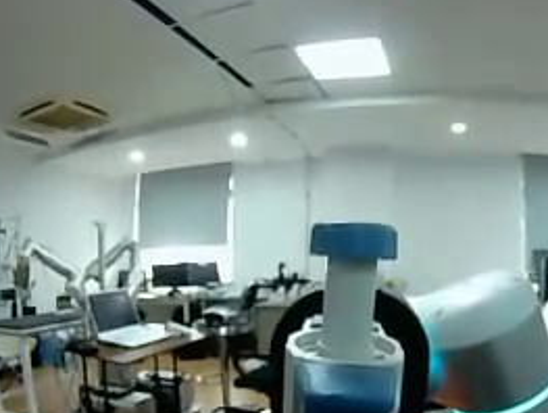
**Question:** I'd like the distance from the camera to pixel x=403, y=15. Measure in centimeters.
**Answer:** 247.8

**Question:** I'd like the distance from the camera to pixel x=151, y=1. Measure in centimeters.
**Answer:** 232.2

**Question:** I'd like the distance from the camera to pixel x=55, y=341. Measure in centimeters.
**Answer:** 447.8

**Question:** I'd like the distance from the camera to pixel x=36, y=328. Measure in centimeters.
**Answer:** 269.2

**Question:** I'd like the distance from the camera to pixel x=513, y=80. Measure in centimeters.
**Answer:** 312.8

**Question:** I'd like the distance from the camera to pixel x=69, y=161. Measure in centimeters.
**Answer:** 551.3

